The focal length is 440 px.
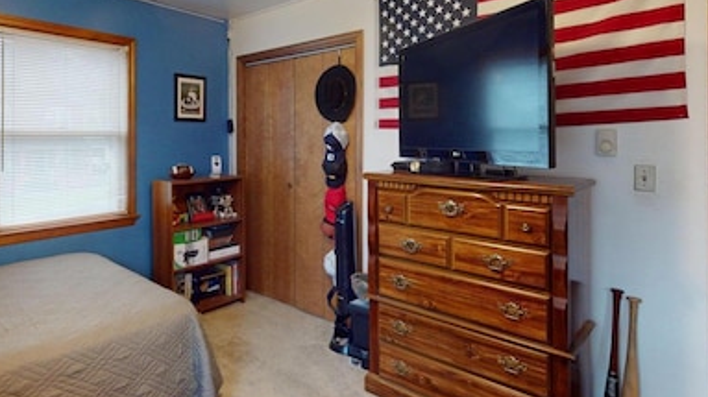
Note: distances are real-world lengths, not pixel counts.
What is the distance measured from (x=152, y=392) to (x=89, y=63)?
235 centimetres

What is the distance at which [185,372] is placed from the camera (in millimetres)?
2002

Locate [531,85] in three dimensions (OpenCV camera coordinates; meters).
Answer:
(0.70, -0.47, 2.02)

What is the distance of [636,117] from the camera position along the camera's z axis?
7.67 ft

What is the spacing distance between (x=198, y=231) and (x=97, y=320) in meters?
1.67

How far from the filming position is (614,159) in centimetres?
241

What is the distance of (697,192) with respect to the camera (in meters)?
2.24

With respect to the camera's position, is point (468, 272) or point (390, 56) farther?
point (390, 56)

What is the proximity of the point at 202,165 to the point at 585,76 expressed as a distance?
9.25ft

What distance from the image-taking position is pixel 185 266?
3302 millimetres

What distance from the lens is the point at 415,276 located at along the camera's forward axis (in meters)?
2.36

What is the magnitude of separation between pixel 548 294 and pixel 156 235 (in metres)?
2.69

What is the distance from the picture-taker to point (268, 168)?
151 inches

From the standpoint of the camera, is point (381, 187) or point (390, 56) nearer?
point (381, 187)

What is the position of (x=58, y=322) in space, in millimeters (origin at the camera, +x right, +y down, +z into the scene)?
(-1300, 547, 1718)

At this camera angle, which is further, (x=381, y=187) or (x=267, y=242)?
(x=267, y=242)

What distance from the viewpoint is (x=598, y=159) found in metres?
2.45

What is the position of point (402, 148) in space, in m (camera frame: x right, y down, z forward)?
(0.24, -0.29, 2.63)

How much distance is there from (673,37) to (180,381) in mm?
2685

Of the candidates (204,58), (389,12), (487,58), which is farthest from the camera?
(204,58)

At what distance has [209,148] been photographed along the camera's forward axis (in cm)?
383

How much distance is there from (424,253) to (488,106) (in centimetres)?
76

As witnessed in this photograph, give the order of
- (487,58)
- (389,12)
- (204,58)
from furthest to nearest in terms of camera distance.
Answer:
(204,58) > (389,12) > (487,58)
